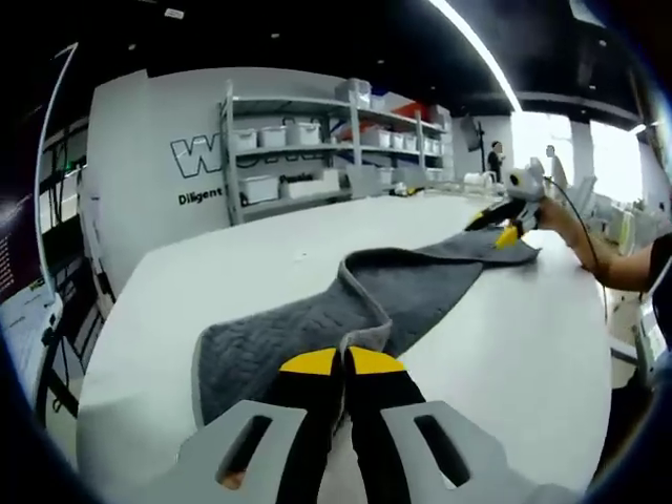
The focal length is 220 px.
Checking: how far is the white table seen at column 263, row 263 from my camera right now?
around 0.47 m
From this vantage point, how far off is the grey quilted towel seen at column 347, row 305?
around 0.27 m
Would you say the spot at column 432, row 251 is behind the spot at column 249, row 123, depth-wise, from the camera's view?
nope
